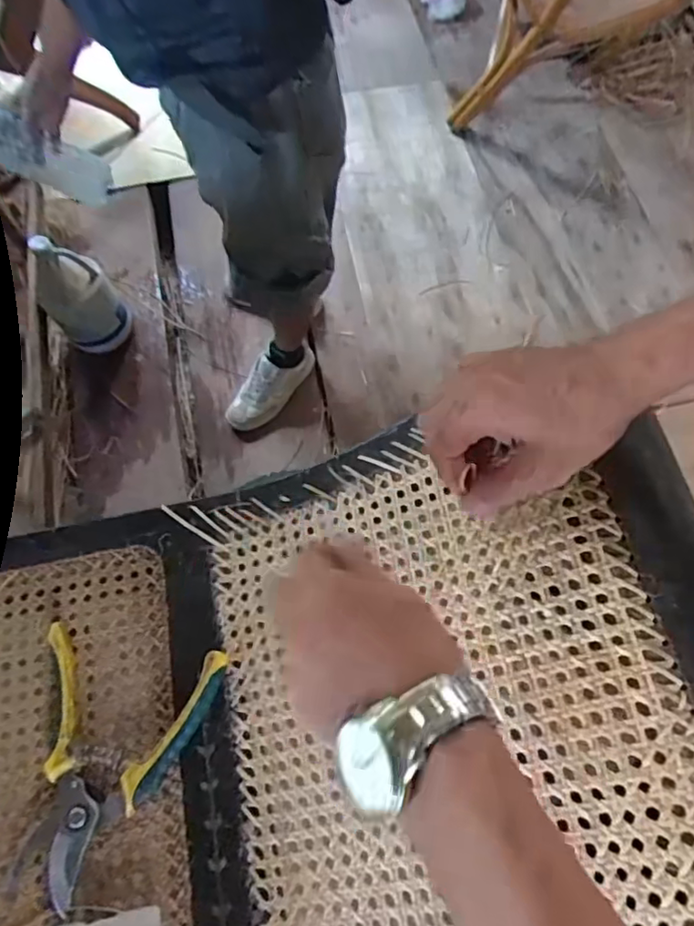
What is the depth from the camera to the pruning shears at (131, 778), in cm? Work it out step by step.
Edge pixels: (222, 652), (59, 917)
Real span across the line of sight: about 22.4 cm
Apparent span = sqrt((222 - 59)^2 + (917 - 652)^2) = 311 px
Focal length: about 600 px
Depth = focal length * real span / apparent span = 600 * 22.4 / 311 = 43.2 cm
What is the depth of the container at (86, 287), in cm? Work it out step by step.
Edge pixels: (30, 237), (119, 347)
Real span across the line of sight: about 31.8 cm
Apparent span = sqrt((119 - 30)^2 + (347 - 237)^2) = 141 px
Depth = focal length * real span / apparent span = 600 * 31.8 / 141 = 135.3 cm
